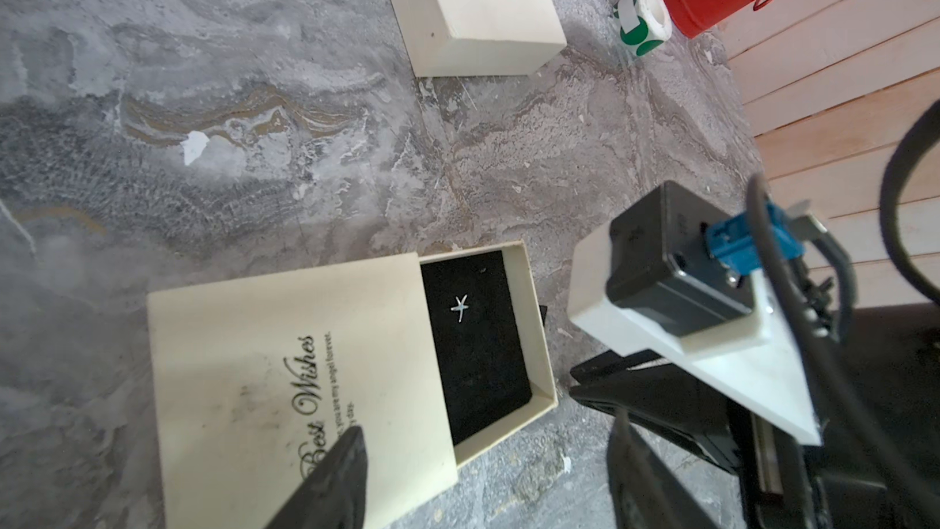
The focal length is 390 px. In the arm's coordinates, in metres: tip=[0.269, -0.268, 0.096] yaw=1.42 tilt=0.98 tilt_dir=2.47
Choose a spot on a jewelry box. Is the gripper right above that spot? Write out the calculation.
Jewelry box: at (280, 391)
Spot straight below the gripper: (409, 416)
Offset right in the image ~ -0.040 m
Offset up in the image ~ 0.009 m
Image right, in the arm's axes = (cos(yaw), sin(yaw)) = (cos(1.42), sin(1.42)) = (0.150, 0.989)
Image up, in the arm's axes = (-sin(yaw), cos(yaw)) = (-0.989, 0.150)
Move = offset right * image right + offset up * image up = -0.040 * (0.150, 0.989) + 0.009 * (-0.989, 0.150) = (-0.015, -0.038) m
Target = tip + move = (0.269, -0.268) + (-0.015, -0.038) = (0.254, -0.306) m
Length of the move = sqrt((-0.015)**2 + (-0.038)**2) = 0.041 m
Lined up (within 0.02 m)? 0.041 >= 0.02, so no
